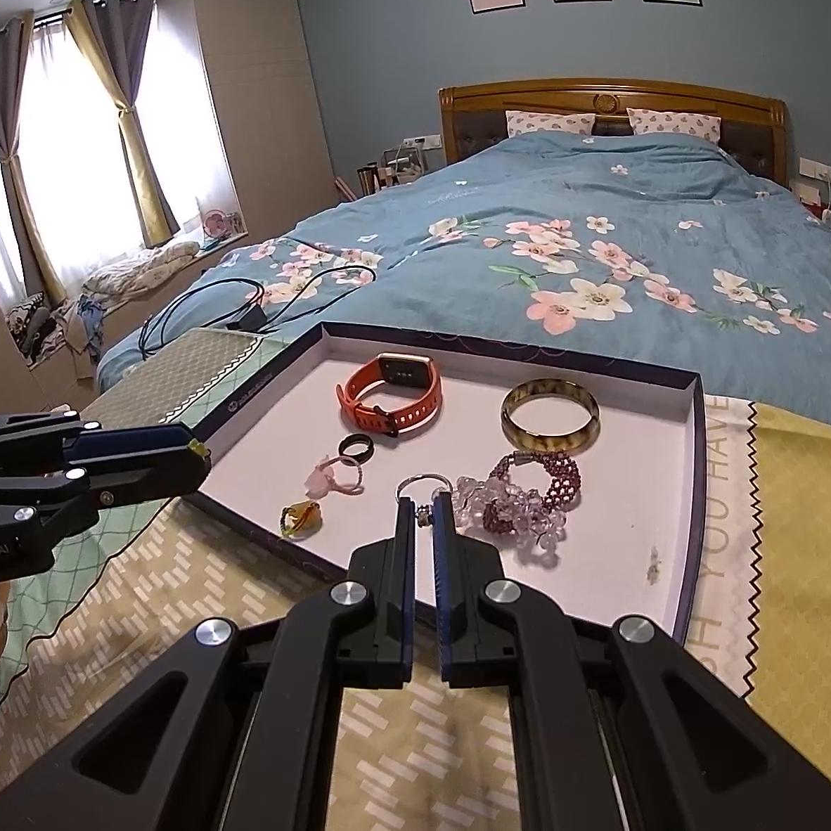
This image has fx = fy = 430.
how wide would u say the orange watch is
Answer:
6.8 centimeters
distance from camera to the orange watch?
Answer:
31.2 centimeters
